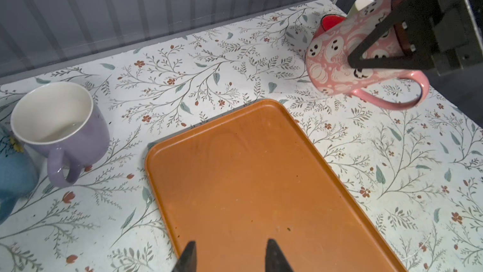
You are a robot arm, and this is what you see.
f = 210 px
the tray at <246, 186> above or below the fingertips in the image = above
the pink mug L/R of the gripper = right
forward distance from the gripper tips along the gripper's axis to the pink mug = 22.0 cm
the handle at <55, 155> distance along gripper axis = 15.0 cm
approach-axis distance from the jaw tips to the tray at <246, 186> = 20.1 cm
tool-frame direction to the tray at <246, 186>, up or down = down
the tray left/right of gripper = right
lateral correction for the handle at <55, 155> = left
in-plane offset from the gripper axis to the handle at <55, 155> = 20.0 cm to the left and 4.8 cm down
